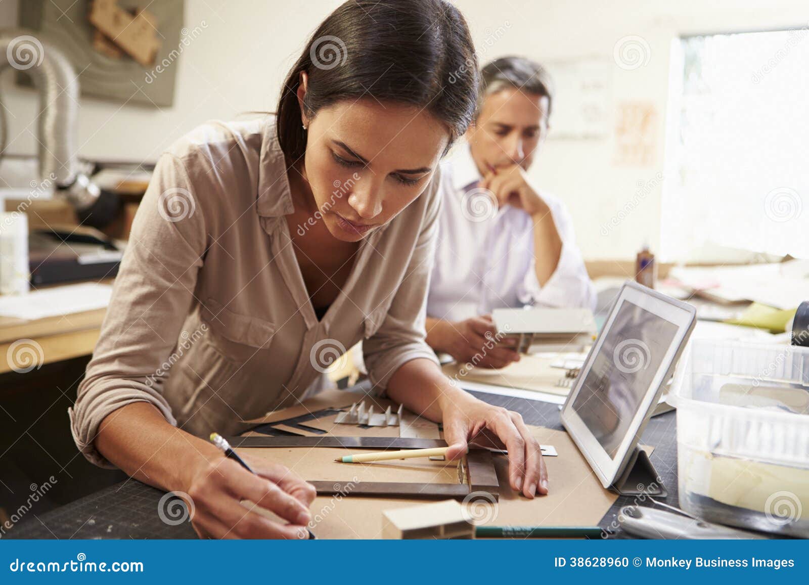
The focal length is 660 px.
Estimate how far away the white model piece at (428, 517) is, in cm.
74.1
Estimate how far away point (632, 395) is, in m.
1.003
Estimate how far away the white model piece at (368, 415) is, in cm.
117.6
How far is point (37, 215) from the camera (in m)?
2.383
